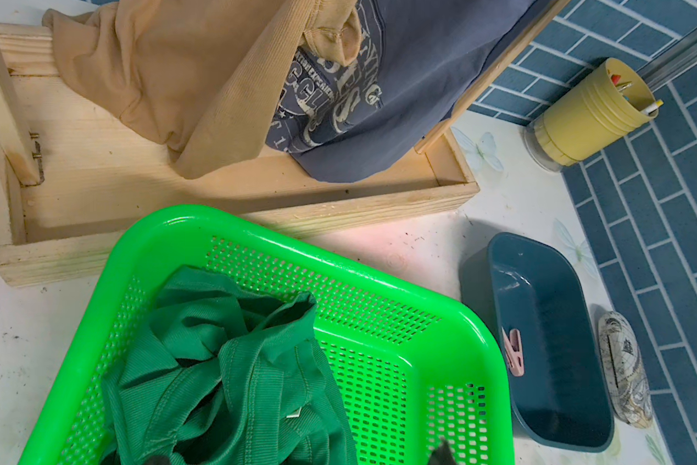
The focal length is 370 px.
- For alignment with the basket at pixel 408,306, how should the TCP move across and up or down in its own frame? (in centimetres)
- The in-plane displacement from the gripper axis to the basket at pixel 408,306 amounts to 11.2 centimetres right and 12.6 centimetres down.
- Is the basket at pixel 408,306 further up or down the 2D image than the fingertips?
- The basket at pixel 408,306 is further up in the 2D image.
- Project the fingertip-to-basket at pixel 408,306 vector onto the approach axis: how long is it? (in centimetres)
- To be level with the basket at pixel 408,306, the gripper must still advance 24.1 centimetres.
